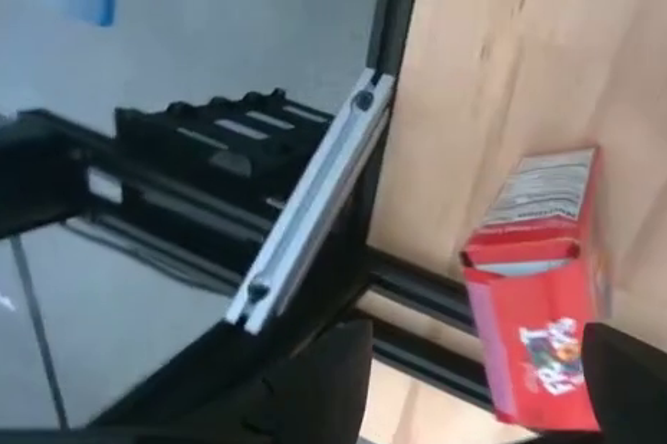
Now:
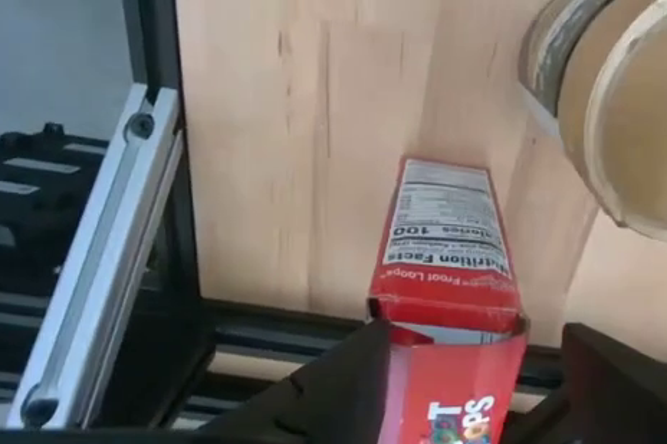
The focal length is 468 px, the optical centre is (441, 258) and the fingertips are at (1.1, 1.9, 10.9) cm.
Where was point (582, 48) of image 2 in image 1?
out of view
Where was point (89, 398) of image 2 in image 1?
[285, 296]
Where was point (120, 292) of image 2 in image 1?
[321, 224]
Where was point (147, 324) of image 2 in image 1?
[326, 257]
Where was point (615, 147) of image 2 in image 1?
out of view
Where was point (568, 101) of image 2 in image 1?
out of view
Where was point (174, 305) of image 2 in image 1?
[346, 247]
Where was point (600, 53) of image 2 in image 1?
out of view
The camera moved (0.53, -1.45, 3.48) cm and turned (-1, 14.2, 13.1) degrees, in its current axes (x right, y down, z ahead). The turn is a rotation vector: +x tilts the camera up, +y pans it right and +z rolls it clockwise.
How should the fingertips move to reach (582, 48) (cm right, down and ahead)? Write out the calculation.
Same point in image 1: out of view, so can't triangulate
Depth by eye ≈ 9.9 cm
Right of the camera = (x - centre x) · depth / focal length = (582 - 441) · 9.9 / 468 = 3.0 cm
Down from the camera = (y - centre y) · depth / focal length = (48 - 258) · 9.9 / 468 = -4.4 cm
Offset = (right, down, depth) - fingertips = (3.0, -4.4, 9.9) - (1.1, 1.9, 10.9) = (1.9, -6.3, -1.0) cm
Would the fingertips close on that exact spot? no
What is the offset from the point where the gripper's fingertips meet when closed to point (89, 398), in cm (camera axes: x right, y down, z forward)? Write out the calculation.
Same point in image 1: (285, 296)
Lens distortion: small
Corrected for the turn = (285, 296) rotated by (1, -14.2, -13.1) degrees = (157, 345)
Disparity in x = 157 - 89 = 68 px
Pixels from centre = 157 - 441 = -284 px
Depth = (focal length · move right - pixels from centre · move ahead) / disparity = (468 · 0.53 - (-284) · 3.48) / 68 = (248.04 - (-988.32)) / 68 = 1236.36 / 68 = 18.2 cm
Right of the camera ≈ -13.9 cm
Down from the camera ≈ 5.5 cm
Offset = (right, down, depth) - fingertips = (-13.9, 5.5, 18.2) - (1.1, 1.9, 10.9) = (-15.0, 3.6, 7.3) cm
Would the fingertips close on that exact spot? no
